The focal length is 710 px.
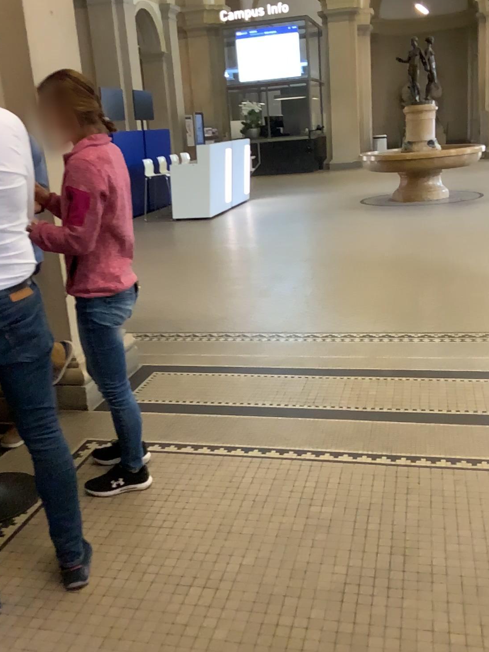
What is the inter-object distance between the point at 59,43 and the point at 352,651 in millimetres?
3019

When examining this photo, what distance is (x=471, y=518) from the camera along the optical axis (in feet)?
8.34

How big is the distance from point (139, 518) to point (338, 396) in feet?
4.64

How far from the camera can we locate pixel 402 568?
2300mm

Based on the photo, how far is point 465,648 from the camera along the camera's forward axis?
1944 mm

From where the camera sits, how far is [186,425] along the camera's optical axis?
3.51m

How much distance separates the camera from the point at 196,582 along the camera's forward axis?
231 centimetres

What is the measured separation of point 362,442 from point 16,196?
6.19ft

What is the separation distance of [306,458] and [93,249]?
131cm

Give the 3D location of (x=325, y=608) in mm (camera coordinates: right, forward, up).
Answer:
(243, 2141, -846)

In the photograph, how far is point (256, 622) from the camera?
2105 mm

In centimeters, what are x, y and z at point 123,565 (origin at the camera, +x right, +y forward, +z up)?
(-41, 241, -81)

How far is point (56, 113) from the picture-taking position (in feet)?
7.99

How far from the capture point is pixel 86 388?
3.62 meters

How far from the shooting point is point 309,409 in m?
3.61

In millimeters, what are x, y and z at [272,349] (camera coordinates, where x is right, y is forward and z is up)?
(179, 4511, -148)
